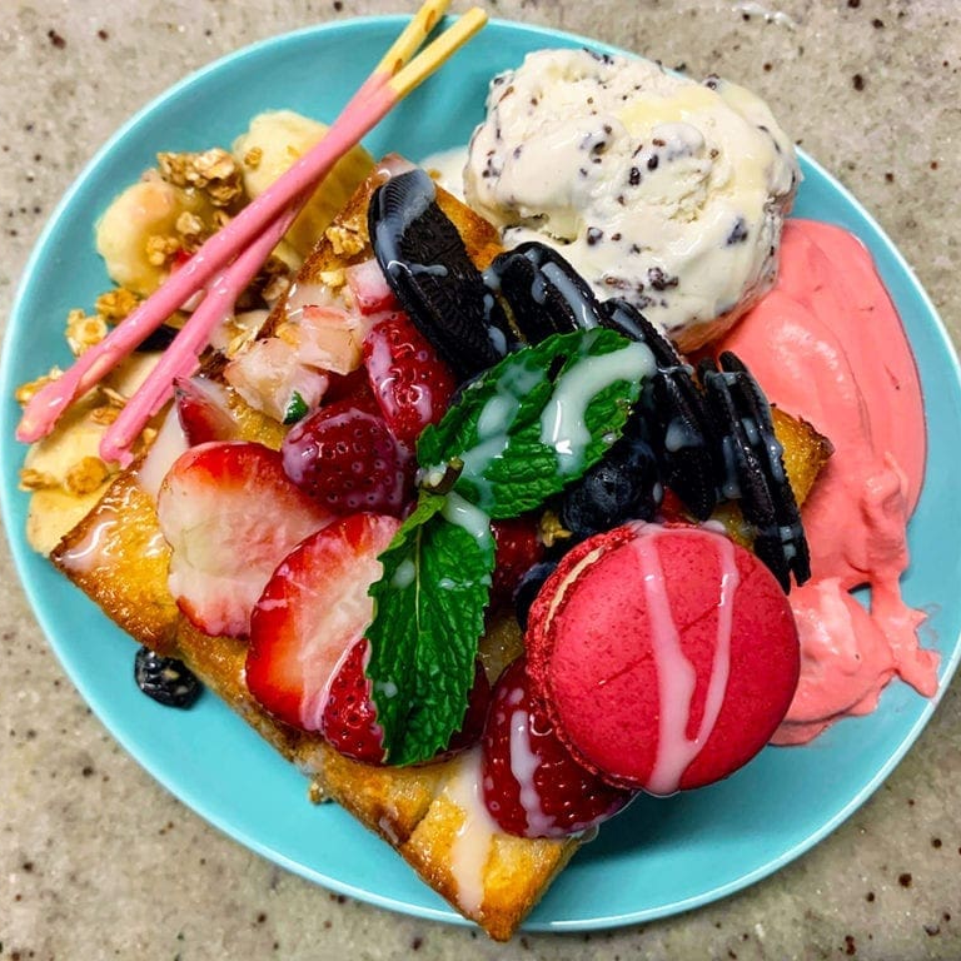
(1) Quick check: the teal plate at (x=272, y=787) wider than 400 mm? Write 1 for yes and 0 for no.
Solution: 0
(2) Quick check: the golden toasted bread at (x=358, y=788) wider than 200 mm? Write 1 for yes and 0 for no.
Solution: 0
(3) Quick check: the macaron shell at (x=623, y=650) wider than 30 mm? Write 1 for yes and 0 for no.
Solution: 1
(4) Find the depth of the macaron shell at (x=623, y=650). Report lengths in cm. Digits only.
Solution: 22.4
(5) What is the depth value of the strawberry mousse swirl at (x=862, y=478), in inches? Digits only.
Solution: 11.6
